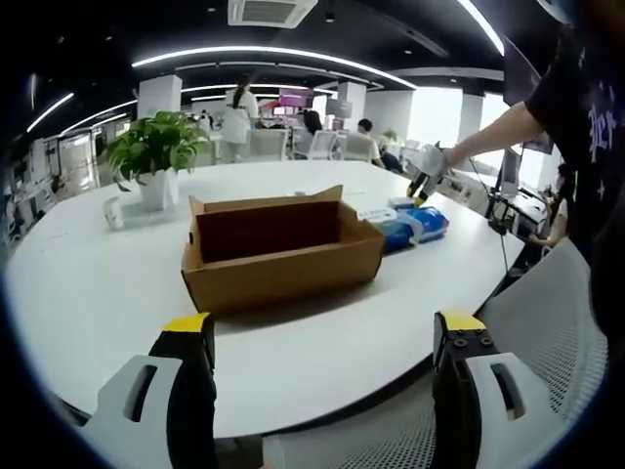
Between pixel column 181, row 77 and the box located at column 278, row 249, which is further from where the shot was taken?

Pixel column 181, row 77 is further away.

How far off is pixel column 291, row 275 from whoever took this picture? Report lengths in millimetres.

About 264 mm from the camera.

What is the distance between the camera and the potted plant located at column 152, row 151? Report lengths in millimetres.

Its depth is about 399 mm.

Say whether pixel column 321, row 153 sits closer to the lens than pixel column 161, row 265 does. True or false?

false

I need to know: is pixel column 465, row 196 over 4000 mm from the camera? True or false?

false

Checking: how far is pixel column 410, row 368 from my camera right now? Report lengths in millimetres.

It's roughly 199 mm from the lens.

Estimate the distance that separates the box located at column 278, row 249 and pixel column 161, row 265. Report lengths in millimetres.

About 248 mm apart.

